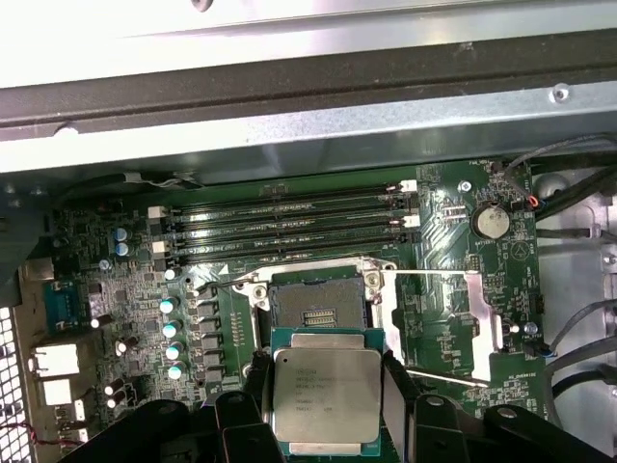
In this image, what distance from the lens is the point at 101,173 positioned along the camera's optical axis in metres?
0.175

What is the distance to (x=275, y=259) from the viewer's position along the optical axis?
24.0cm

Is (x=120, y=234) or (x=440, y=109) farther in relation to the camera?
(x=120, y=234)

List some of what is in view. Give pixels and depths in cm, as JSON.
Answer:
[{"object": "open socket", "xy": [314, 310], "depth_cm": 23.9}, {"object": "cpu", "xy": [326, 401], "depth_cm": 14.7}]

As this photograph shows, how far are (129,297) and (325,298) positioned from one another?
12.4 cm

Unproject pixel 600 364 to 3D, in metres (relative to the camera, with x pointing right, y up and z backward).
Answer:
(0.202, -0.086, -0.260)

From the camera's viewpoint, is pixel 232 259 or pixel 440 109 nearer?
pixel 440 109

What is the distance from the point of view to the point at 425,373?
0.213 m

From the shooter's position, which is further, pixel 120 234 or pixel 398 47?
pixel 120 234

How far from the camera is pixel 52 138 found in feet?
0.288

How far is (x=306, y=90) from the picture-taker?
86 mm

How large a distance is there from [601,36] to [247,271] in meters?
0.197

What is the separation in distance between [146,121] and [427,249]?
0.636ft

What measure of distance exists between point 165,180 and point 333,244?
0.346ft

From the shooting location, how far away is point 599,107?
0.089 meters

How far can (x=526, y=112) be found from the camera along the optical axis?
8.9 centimetres

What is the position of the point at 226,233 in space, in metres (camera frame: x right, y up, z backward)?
(-0.050, 0.003, -0.238)

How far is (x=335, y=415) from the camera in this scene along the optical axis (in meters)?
0.147
